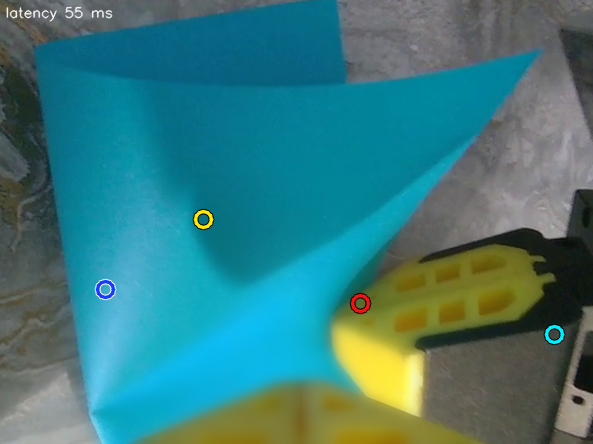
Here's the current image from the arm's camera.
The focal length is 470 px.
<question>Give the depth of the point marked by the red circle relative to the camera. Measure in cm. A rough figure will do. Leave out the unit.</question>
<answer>15</answer>
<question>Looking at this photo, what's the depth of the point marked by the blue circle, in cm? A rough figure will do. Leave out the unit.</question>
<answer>10</answer>
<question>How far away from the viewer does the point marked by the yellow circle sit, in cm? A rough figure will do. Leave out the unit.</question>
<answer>11</answer>
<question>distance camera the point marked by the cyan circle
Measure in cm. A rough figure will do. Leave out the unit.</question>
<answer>11</answer>
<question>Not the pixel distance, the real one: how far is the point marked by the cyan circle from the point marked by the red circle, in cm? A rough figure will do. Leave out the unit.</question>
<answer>6</answer>
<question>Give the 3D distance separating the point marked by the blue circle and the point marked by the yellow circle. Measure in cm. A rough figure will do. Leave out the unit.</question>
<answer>3</answer>
